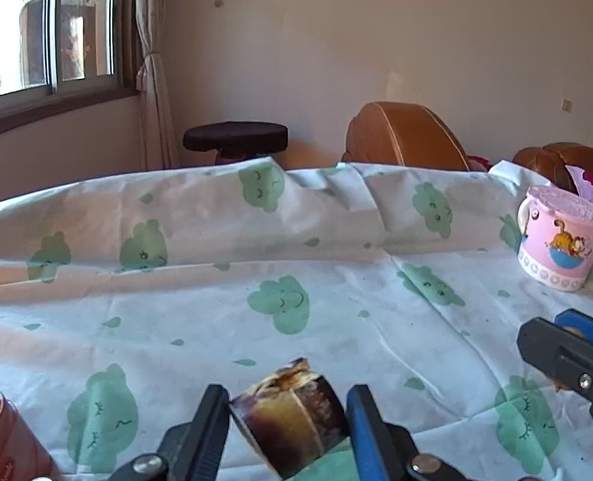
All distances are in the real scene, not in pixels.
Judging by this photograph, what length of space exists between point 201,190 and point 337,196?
0.13m

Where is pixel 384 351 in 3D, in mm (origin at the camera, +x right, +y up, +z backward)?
(56, -68, -218)

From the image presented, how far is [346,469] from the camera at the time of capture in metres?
0.14

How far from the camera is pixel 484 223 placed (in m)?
0.38

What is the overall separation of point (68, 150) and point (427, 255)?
1701mm

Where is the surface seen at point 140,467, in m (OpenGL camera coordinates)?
(-0.036, -0.050, -0.066)

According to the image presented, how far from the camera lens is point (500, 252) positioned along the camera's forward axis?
0.36 metres

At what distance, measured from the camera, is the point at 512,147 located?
7.422ft

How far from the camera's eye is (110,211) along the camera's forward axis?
0.31 m

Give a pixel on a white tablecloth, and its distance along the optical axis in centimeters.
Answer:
(236, 312), 24.9 centimeters

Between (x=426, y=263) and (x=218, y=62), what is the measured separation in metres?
2.32

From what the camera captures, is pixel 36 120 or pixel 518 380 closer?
pixel 518 380

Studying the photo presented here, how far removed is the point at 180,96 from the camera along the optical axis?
2275 millimetres

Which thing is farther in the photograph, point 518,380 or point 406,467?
point 518,380

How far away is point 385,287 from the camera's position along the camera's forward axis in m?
0.29

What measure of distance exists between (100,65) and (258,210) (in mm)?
2036

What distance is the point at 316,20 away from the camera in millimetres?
2062

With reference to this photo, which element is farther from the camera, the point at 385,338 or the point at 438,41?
the point at 438,41
